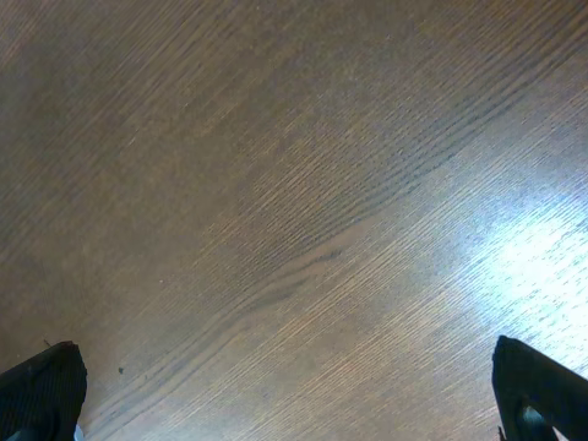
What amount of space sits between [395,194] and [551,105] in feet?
0.407

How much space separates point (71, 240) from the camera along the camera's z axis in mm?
311

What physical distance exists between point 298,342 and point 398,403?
9.9 cm

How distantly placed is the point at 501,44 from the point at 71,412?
321mm

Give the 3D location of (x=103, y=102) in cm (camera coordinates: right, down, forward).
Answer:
(-14.3, -8.9, 29.0)

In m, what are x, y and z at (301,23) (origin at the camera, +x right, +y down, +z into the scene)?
(0.005, -0.139, 0.280)

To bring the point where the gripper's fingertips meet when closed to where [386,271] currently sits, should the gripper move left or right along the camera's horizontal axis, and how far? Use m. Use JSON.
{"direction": "right", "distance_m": 0.077}

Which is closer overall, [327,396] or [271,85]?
[271,85]

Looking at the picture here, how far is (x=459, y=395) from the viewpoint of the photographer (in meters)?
0.332

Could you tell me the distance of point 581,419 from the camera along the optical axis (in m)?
0.070

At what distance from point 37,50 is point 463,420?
0.447 metres

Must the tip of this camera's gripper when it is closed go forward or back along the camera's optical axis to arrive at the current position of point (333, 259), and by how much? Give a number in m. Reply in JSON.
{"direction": "forward", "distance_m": 0.217}

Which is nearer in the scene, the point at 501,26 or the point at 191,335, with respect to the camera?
the point at 501,26

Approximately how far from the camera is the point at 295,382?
0.332m

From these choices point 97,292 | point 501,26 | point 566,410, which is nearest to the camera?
point 566,410

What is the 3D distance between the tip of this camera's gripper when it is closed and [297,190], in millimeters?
215

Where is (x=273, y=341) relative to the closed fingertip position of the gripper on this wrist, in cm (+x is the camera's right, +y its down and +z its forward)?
(-1.2, 6.4, 23.0)

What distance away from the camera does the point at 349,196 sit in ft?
0.992

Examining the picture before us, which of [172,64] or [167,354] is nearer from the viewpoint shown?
[172,64]

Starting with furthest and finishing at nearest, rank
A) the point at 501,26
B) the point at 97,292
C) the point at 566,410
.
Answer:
the point at 97,292 > the point at 501,26 > the point at 566,410

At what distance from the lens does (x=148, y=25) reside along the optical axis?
0.919 ft

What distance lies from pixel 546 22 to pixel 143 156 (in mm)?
301

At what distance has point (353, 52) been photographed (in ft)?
0.928

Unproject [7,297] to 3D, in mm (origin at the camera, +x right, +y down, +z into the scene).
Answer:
(-241, 65, 321)

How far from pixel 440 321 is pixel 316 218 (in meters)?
0.129

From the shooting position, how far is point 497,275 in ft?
1.026

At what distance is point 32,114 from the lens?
0.958 ft
